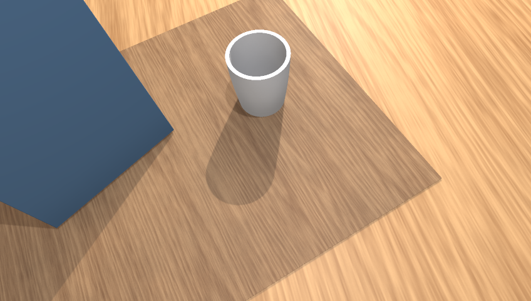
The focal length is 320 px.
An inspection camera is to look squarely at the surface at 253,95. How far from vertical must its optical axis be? 86°
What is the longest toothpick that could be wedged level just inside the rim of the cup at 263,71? 4.4 cm
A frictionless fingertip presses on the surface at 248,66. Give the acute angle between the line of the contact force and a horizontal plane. 5°
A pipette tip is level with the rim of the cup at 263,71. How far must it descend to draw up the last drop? 4.9 cm
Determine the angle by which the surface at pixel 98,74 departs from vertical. 11°
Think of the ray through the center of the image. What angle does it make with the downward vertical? 26°
